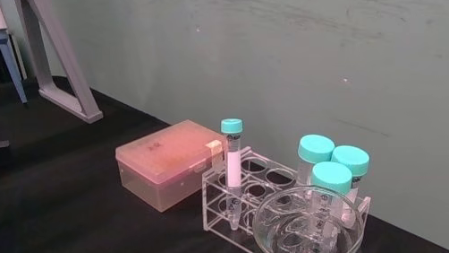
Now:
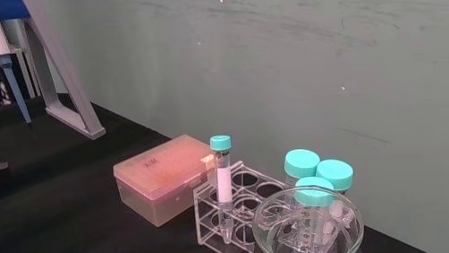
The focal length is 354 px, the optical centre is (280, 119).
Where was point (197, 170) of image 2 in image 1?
[202, 156]
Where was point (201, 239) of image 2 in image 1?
[207, 224]
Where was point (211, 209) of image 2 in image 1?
[219, 194]
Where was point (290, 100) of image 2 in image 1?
[290, 90]
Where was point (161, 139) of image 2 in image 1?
[161, 125]
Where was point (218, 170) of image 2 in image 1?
[228, 154]
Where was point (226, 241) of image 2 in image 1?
[233, 227]
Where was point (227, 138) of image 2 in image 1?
[239, 122]
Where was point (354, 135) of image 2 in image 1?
[354, 127]
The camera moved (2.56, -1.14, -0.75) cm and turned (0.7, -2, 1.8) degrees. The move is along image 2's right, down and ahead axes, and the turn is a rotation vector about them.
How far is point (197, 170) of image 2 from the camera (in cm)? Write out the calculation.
Match in image 1: (202, 156)
Lens distortion: small
With the camera's turn undone = (202, 156) rotated by (-0.7, 2, -1.8) degrees = (216, 162)
Disparity in x = 216 - 197 = 19 px
Pixels from centre = 216 - 280 = -64 px
Depth = (focal length × move right - pixels from centre × move ahead) / disparity = (354 × 2.56 - (-64) × (-0.75)) / 19 = (906.24 - 48) / 19 = 858.24 / 19 = 45.2 cm
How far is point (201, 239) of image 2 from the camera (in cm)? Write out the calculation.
Match in image 1: (207, 224)
Lens distortion: small
With the camera's turn undone = (207, 224) rotated by (-0.7, 2, -1.8) degrees = (223, 230)
Disparity in x = 223 - 201 = 22 px
Pixels from centre = 223 - 280 = -57 px
Depth = (focal length × move right - pixels from centre × move ahead) / disparity = (354 × 2.56 - (-57) × (-0.75)) / 22 = (906.24 - 42.75) / 22 = 863.49 / 22 = 39.2 cm
